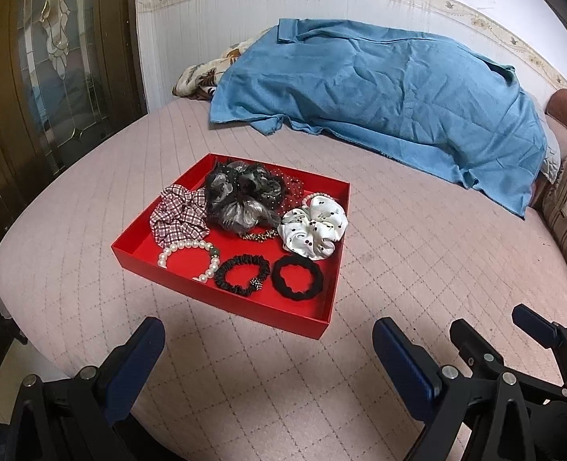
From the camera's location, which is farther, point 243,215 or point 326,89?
point 326,89

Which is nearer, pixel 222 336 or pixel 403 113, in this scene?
pixel 222 336

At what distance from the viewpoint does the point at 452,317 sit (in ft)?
0.782

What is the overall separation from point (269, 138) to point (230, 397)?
50.7cm

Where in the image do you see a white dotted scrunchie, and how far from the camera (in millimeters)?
(314, 228), 262 millimeters

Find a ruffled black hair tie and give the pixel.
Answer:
[243, 275]

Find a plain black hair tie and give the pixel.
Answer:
(298,278)

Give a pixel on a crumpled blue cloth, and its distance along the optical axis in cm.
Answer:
[372, 100], 51.0 cm

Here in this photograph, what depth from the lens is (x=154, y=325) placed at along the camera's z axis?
0.090 metres

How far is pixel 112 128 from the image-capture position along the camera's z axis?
0.856 m

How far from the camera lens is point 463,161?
0.511m

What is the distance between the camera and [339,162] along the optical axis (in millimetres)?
480

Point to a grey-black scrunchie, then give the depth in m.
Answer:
(240, 196), 0.278 m

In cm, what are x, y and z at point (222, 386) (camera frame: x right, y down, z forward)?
(-5.0, 13.0, 17.2)

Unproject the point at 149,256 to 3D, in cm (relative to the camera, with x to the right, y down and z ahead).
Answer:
(-15.7, 2.8, 25.8)

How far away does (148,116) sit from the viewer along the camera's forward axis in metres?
0.649

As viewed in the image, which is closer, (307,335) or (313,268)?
(307,335)

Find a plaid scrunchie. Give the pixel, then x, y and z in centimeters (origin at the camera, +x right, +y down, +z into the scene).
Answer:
(180,218), at (-12.4, -1.6, 27.9)

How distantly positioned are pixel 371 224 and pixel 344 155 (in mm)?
224

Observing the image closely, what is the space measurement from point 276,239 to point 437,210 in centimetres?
31.8

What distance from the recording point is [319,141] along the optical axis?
0.556m

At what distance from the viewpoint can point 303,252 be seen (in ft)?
0.905

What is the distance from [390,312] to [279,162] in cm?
32.9
